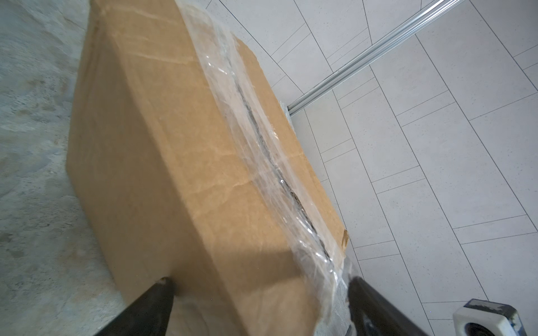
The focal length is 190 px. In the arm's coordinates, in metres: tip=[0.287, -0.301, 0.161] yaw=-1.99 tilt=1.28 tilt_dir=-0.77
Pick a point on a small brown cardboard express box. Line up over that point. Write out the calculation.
Small brown cardboard express box: at (178, 214)
Where the gripper would land: (258, 287)
Gap right in the image ≈ -0.049 m
Gap up in the image ≈ 0.020 m
Image right, in the arm's axes = (cos(yaw), sin(yaw)) = (cos(-1.99), sin(-1.99)) = (-0.407, -0.913)
Image up, in the arm's axes = (-sin(yaw), cos(yaw)) = (0.913, -0.407)
Move = gap right * image right + gap up * image up = -0.049 * (-0.407, -0.913) + 0.020 * (0.913, -0.407) = (0.038, 0.037) m
New position = tip + move = (0.287, -0.301) + (0.038, 0.037) = (0.325, -0.264) m
Length of the move = sqrt(0.038^2 + 0.037^2) = 0.053 m
Lined up before the move (within 0.02 m)? 0.053 >= 0.02, so no
